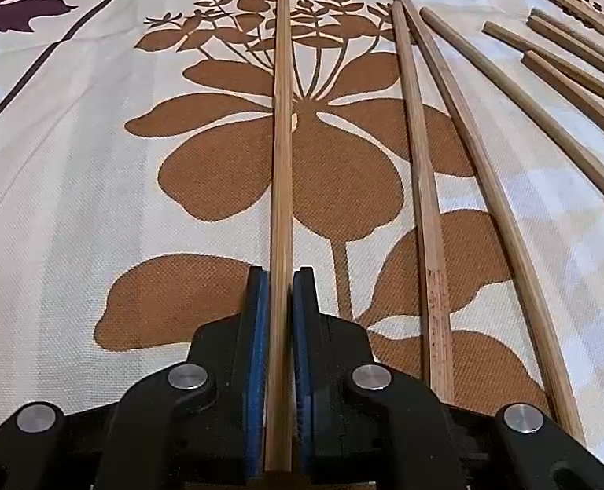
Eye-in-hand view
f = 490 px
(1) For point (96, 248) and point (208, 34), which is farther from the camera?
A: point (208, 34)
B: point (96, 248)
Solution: A: point (208, 34)
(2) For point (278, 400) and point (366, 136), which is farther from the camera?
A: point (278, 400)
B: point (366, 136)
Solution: B: point (366, 136)
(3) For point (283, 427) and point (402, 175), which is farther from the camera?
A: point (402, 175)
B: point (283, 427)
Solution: A: point (402, 175)
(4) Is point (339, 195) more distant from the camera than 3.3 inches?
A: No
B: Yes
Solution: B: Yes
